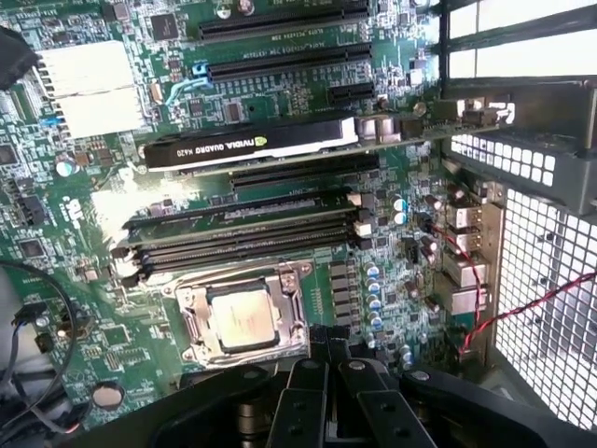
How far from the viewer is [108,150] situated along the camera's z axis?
213 millimetres

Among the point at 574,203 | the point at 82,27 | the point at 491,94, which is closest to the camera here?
the point at 574,203

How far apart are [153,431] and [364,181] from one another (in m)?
0.190

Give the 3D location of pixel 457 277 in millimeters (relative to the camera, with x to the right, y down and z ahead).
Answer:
(105, 33, 241)

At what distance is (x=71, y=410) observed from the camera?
0.277 meters

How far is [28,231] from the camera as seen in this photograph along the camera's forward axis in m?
0.227

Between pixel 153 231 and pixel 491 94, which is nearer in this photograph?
pixel 491 94

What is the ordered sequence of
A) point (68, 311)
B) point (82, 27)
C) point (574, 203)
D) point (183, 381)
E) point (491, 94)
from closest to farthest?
point (574, 203), point (491, 94), point (82, 27), point (68, 311), point (183, 381)

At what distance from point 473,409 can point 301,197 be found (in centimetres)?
16.2

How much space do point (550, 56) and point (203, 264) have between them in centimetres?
20.9

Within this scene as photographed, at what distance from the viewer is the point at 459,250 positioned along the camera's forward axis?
0.242 m

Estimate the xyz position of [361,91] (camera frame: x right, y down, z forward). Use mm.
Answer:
(36, -76, 205)

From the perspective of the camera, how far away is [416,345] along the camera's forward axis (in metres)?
0.289

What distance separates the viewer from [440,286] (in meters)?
0.263

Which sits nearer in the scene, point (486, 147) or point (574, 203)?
point (574, 203)

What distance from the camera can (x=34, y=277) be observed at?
0.783 ft

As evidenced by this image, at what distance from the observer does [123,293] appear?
0.248 m

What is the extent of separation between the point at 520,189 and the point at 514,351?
4.59 inches

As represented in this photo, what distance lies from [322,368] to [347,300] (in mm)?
155

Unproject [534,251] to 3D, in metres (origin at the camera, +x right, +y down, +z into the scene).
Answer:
(0.124, 0.012, 0.191)

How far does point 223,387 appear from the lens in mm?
94

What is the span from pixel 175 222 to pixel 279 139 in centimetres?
10.4

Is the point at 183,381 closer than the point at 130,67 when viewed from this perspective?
No
